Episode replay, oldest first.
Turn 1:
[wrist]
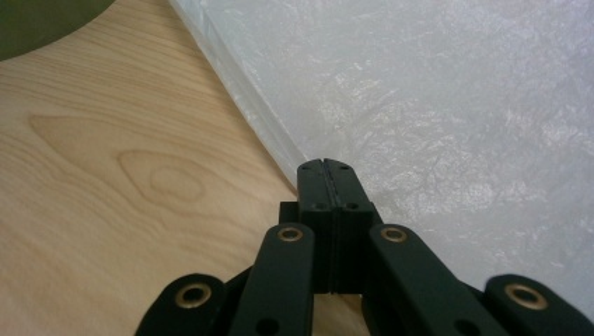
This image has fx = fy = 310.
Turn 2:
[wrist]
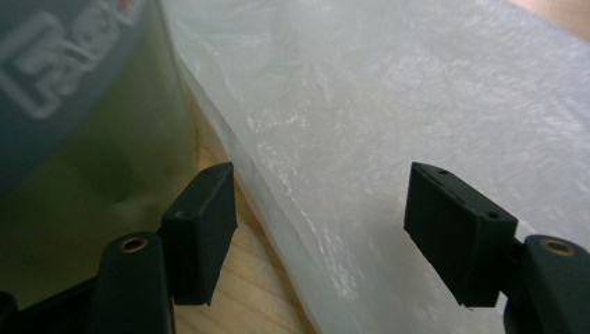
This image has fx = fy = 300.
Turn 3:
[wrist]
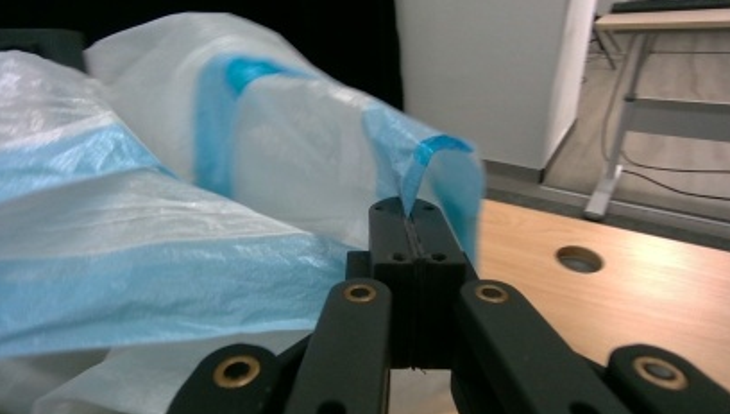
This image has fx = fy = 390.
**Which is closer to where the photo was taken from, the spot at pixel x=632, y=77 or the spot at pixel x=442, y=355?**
The spot at pixel x=442, y=355

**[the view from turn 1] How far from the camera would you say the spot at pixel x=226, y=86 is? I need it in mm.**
Around 141 millimetres

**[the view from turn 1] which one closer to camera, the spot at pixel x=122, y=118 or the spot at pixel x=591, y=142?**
The spot at pixel x=591, y=142

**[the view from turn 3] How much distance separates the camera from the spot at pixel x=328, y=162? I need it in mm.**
Around 146 millimetres

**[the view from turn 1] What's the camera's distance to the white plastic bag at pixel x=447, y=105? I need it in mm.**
Around 129 millimetres

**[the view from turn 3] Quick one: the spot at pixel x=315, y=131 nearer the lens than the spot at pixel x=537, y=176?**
Yes

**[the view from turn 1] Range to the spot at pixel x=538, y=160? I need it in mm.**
Around 105 millimetres

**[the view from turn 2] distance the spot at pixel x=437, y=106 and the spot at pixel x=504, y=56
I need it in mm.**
Around 64 millimetres

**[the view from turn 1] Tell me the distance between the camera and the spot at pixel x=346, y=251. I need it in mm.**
Around 77 millimetres

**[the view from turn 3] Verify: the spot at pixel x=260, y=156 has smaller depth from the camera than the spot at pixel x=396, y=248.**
No

